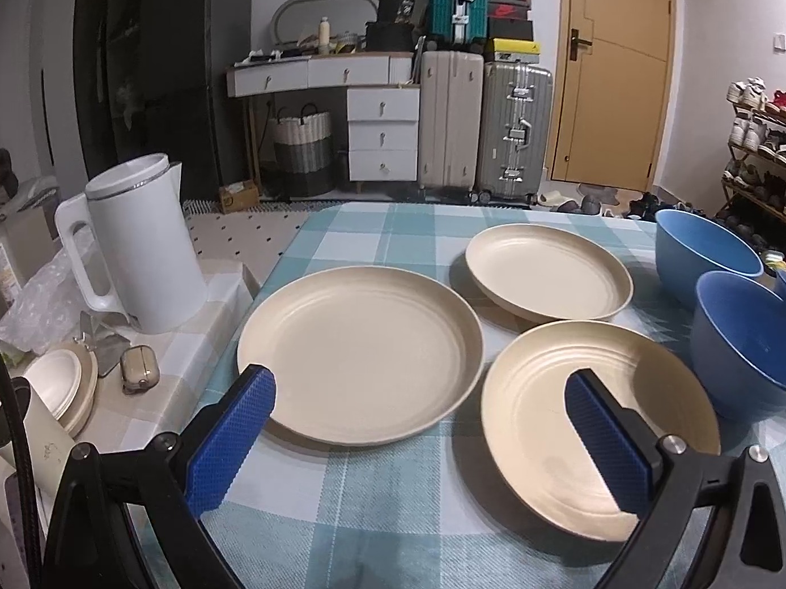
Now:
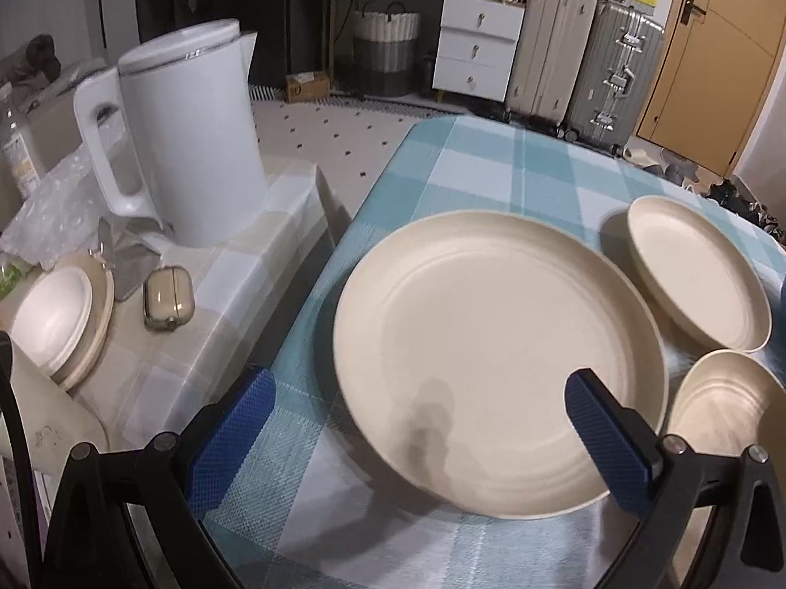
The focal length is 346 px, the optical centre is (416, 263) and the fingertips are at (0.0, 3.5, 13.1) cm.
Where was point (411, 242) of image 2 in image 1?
[287, 298]
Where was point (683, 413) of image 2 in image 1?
[515, 379]
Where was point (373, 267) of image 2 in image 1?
[260, 320]
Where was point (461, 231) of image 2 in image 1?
[323, 285]
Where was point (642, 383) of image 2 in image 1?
[471, 363]
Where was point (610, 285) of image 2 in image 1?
[443, 299]
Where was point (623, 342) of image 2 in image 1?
[457, 339]
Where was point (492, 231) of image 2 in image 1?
[347, 281]
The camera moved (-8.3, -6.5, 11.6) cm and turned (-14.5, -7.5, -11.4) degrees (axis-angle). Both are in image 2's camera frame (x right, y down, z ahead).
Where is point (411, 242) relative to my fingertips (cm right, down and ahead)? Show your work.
Match in image 1: (287, 298)
Lens distortion: too large to triangulate
Depth by eye ≈ 25.8 cm
Right of the camera = (x - centre x) · depth / focal length = (411 - 416) · 25.8 / 346 = -0.4 cm
Down from the camera = (y - centre y) · depth / focal length = (242 - 263) · 25.8 / 346 = -1.6 cm
From the fingertips = (right, down, depth) - fingertips = (-0.4, -1.6, 25.8) - (0.0, 3.5, 13.1) = (-0.4, -5.1, 12.7) cm
Between the fingers? no
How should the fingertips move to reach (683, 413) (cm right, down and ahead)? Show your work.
Match in image 1: (515, 379)
Lens distortion: too large to triangulate
Depth by eye ≈ 17.5 cm
Right of the camera ≈ 19.2 cm
Down from the camera ≈ 10.8 cm
From the fingertips = (right, down, depth) - fingertips = (19.2, 10.8, 17.5) - (0.0, 3.5, 13.1) = (19.2, 7.3, 4.4) cm
Between the fingers? no
